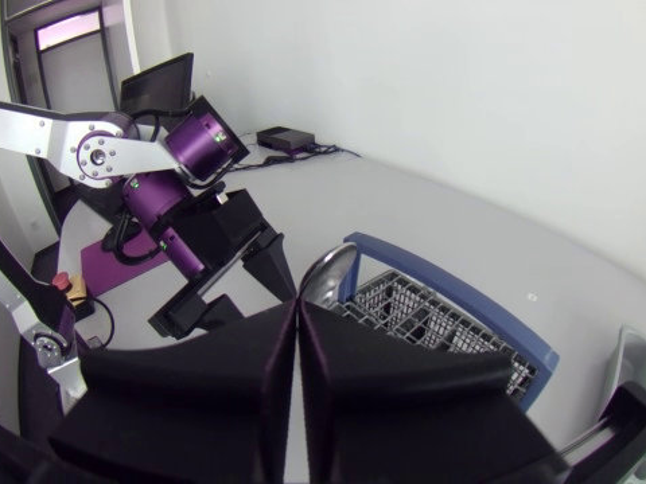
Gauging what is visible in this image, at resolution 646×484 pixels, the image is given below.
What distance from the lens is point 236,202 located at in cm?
22.2

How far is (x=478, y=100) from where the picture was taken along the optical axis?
620 millimetres

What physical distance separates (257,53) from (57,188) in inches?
145.49

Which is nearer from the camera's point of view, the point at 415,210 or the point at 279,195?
the point at 415,210

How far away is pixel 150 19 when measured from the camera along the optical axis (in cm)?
210.0

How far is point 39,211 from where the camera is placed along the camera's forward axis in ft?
5.882

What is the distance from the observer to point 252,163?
1.033m

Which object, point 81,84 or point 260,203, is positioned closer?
point 260,203

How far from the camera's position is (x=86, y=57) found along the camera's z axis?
2.598 m

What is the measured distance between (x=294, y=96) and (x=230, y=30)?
0.616 metres

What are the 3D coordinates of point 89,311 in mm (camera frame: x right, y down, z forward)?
(-449, 143, 457)

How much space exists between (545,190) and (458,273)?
1.122ft

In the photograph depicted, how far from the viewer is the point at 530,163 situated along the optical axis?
0.589 meters

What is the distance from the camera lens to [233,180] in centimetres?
92.7

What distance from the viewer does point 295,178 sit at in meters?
0.902

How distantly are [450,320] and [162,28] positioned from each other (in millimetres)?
3002

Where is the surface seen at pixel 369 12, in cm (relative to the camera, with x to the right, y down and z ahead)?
(14.9, -66.4, 70.2)

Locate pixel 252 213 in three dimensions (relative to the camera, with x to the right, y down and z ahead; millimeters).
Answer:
(-54, -22, 231)

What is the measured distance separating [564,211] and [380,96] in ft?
2.022

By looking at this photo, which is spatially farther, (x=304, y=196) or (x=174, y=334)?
(x=304, y=196)

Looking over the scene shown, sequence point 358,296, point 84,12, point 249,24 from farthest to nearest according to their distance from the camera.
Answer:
point 84,12, point 249,24, point 358,296

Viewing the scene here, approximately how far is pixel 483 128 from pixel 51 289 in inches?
35.31

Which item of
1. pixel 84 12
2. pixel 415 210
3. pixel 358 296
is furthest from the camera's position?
pixel 84 12
